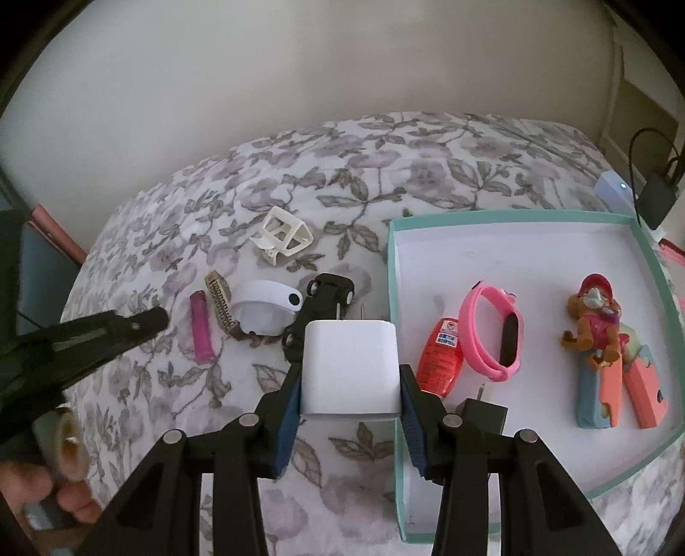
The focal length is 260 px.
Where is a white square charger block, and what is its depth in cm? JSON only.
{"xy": [350, 363], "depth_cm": 10.4}
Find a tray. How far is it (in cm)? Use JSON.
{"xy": [538, 255], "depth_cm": 18.4}
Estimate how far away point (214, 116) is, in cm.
40.4
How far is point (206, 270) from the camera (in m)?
0.28
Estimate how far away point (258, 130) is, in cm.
44.1
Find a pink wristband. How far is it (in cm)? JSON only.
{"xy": [479, 359], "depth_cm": 13.8}
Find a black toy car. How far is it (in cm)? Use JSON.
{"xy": [329, 292], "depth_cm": 19.2}
